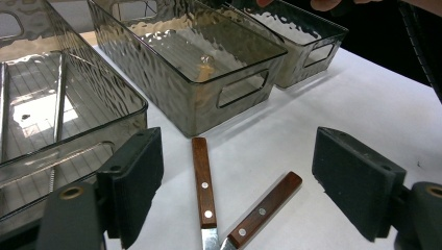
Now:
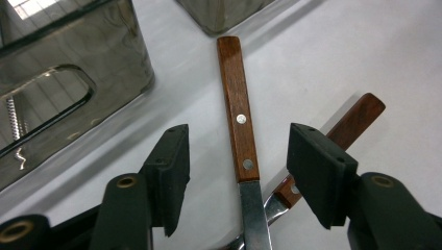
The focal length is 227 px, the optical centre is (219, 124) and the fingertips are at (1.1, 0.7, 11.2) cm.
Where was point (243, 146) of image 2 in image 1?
[205, 202]
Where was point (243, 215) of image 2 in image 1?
out of view
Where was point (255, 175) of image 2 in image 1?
[213, 221]
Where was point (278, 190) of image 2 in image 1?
[230, 233]
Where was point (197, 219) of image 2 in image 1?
out of view
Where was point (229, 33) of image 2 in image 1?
[200, 136]
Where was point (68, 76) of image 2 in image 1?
[93, 158]
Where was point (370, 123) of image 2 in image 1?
[293, 189]
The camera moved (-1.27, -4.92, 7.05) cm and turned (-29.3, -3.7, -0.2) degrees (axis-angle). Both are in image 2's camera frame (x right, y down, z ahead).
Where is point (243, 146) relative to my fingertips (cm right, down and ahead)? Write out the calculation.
Match in image 1: (205, 202)
Lens distortion: small
With the camera's turn undone = (205, 202) rotated by (29.3, 3.7, 0.2) degrees = (220, 83)
Parallax in y = 83 - 146 = -63 px
Pixels from centre = 83 - 124 = -41 px
Depth = (focal length × move down - pixels from centre × move ahead) / parallax = (227 × (-4.92) - (-41) × 7.05) / (-63) = (-1116.84 - (-289.05)) / (-63) = -827.79 / (-63) = 13.1 cm
Right of the camera = (x - centre x) × depth / focal length = (243 - 219) × 13.1 / 227 = 1.4 cm
Down from the camera = (y - centre y) × depth / focal length = (146 - 124) × 13.1 / 227 = 1.3 cm
From the fingertips = (right, down, depth) - fingertips = (1.4, 1.3, 13.1) - (1.1, 0.7, 11.2) = (0.3, 0.6, 1.9) cm
Between the fingers? no
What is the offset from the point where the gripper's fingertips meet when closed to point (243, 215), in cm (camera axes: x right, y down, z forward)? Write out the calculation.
Match in image 1: out of view, so can't triangulate
Depth by eye ≈ 12.4 cm
Right of the camera = (x - centre x) × depth / focal length = (243 - 219) × 12.4 / 227 = 1.3 cm
Down from the camera = (y - centre y) × depth / focal length = (215 - 124) × 12.4 / 227 = 5.0 cm
From the fingertips = (right, down, depth) - fingertips = (1.3, 5.0, 12.4) - (1.1, 0.7, 11.2) = (0.2, 4.3, 1.2) cm
Between the fingers? no
